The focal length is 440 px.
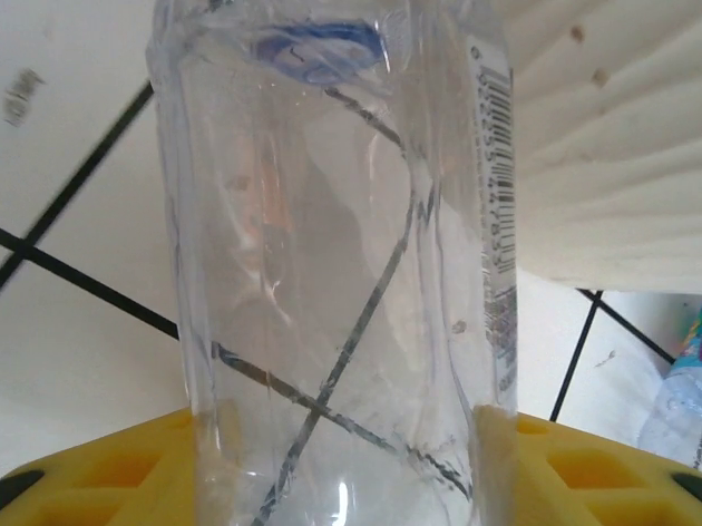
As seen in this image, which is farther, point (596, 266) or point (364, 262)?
point (596, 266)

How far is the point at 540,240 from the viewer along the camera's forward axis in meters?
0.157

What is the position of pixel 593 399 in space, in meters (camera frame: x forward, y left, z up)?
(0.198, -0.110, -0.062)

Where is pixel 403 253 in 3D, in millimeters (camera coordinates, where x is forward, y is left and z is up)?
(128, -15, 3)

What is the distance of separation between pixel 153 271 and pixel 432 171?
0.089m

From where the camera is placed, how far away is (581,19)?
95 mm

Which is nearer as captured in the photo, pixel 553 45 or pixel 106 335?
pixel 553 45

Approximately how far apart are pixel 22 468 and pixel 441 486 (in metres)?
0.112

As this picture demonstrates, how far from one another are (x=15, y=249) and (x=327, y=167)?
0.292ft

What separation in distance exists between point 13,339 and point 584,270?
18.5 cm

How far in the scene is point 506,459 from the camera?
73mm

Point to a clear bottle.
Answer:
[328, 274]

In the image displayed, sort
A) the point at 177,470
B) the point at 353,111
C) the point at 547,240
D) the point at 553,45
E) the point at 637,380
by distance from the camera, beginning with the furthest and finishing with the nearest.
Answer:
the point at 637,380 > the point at 547,240 > the point at 353,111 > the point at 553,45 > the point at 177,470

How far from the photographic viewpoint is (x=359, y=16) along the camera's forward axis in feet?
0.393

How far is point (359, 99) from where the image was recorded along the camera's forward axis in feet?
0.407

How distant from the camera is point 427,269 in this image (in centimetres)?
13.0

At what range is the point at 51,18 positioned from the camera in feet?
0.419

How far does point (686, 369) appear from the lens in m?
0.199
